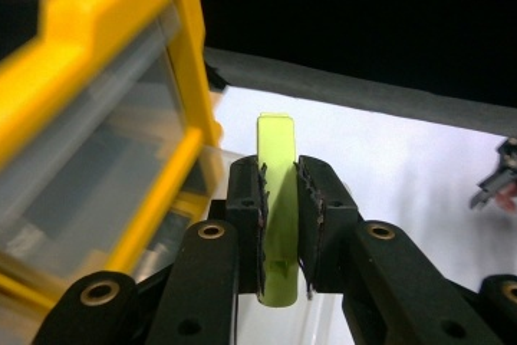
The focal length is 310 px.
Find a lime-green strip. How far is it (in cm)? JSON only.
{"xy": [275, 124], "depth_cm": 9.6}
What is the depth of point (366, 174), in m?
0.431
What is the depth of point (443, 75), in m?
1.235
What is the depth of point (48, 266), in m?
0.117
